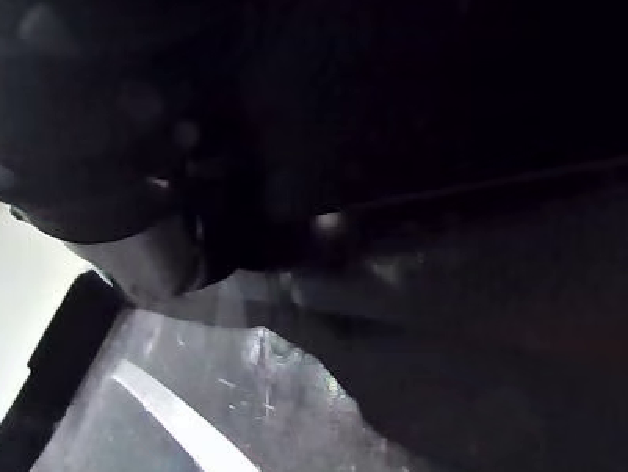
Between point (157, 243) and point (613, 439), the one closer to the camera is point (613, 439).
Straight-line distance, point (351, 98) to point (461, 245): 26mm.
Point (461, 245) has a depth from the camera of 61mm.
